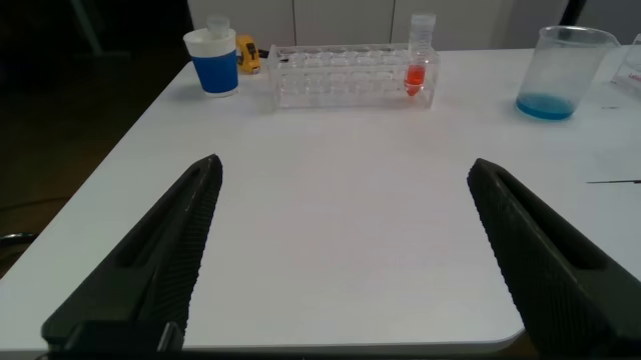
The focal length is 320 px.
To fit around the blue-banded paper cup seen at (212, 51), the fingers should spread 6.1cm.
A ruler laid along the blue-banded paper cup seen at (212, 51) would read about 10.0cm.
